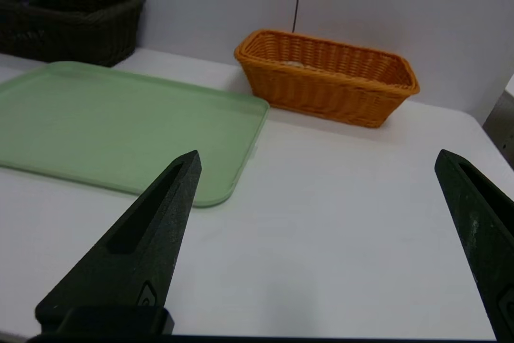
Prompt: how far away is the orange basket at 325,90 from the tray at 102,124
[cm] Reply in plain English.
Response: The 3D distance between the tray at 102,124 and the orange basket at 325,90 comes to 32.2 cm.

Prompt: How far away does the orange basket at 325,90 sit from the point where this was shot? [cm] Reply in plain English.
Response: Relative to the camera, the orange basket at 325,90 sits at a depth of 47.7 cm.

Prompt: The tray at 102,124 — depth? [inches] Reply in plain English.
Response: Looking through the camera, the tray at 102,124 is about 16.4 in away.

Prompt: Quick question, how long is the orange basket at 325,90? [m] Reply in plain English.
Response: Judging from the image, the orange basket at 325,90 is about 0.268 m long.

